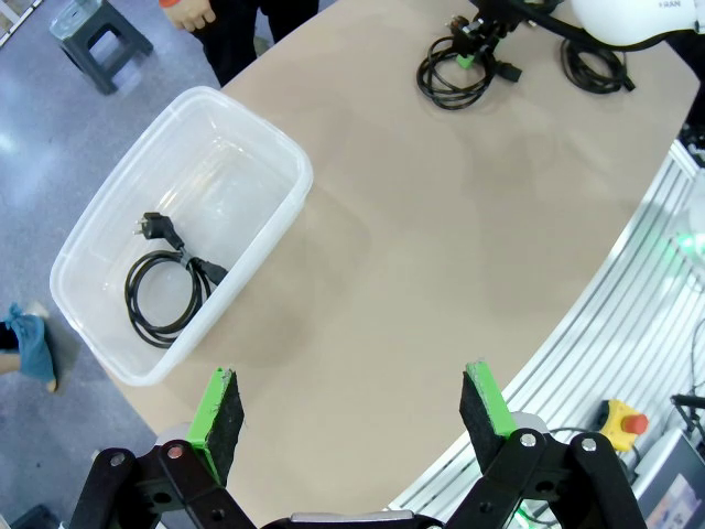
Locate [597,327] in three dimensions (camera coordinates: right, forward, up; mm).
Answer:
(460, 643, -104)

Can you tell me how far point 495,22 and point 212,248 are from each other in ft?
1.63

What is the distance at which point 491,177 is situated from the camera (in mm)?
529

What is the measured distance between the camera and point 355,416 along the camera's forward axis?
0.49 meters

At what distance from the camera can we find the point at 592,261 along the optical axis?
51.0 cm

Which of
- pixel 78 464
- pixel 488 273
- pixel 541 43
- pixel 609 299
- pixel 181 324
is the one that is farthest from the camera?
pixel 78 464

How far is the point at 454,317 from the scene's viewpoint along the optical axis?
50.5cm

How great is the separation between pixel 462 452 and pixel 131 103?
1.91m

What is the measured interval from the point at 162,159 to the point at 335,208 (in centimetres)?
24.1

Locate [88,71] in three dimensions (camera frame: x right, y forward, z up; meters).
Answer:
(-1.192, 1.368, 0.913)

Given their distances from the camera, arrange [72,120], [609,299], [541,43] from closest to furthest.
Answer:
[541,43]
[609,299]
[72,120]

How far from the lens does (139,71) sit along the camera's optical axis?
159.2 centimetres

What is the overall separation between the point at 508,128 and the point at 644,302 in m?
0.46

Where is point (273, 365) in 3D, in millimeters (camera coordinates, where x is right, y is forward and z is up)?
(-100, 503, -121)

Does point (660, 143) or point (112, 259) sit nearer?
point (112, 259)

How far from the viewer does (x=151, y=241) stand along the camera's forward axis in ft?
1.68

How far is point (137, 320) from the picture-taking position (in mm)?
474

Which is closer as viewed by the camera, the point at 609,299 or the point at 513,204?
the point at 513,204

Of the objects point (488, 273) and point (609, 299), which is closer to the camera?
point (488, 273)

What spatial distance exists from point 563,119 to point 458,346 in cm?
39.4

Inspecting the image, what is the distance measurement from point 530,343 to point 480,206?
199 mm

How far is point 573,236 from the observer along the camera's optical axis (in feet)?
1.69

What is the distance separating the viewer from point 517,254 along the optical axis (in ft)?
1.69
